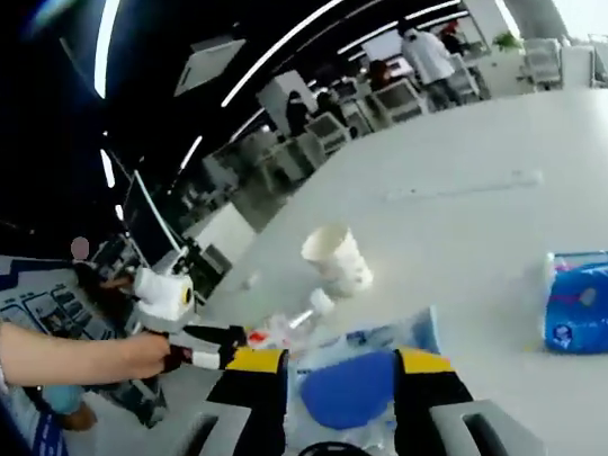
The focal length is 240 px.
Depth of the point at (200, 360) from the viewer? -> 23cm
When you look at this photo, can you tell me which of the two, the point at (218, 372) or the point at (482, 301), is positioned farther away from the camera that took it? -> the point at (218, 372)
Tell me the distance from the viewpoint to the point at (264, 257). -> 60cm
Along the viewing direction, how far away is the point at (268, 265)? -> 55cm
Range to the point at (330, 363)? -> 23cm
Where along the depth axis is the point at (443, 401), counting from the camera? -> 5cm
